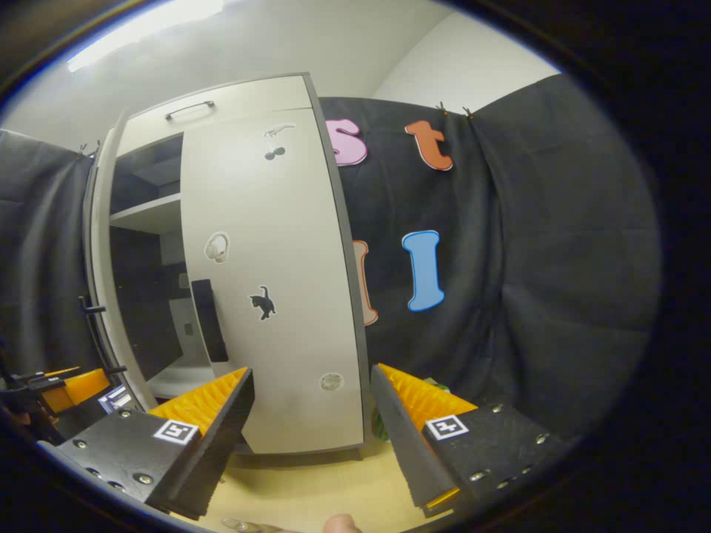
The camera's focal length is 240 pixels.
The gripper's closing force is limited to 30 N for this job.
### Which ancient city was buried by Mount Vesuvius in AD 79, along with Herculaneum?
Pompeii was buried by Mount Vesuvius in AD 79, along with Herculaneum.

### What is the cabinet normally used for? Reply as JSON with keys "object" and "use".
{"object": "cabinet", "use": "storing things"}

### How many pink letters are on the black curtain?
There is one pink letter on the black curtain.

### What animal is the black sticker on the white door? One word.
Cat

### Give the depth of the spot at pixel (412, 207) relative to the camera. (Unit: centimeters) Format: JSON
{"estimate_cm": 76.9}

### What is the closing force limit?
The closing force limit is 30 N.

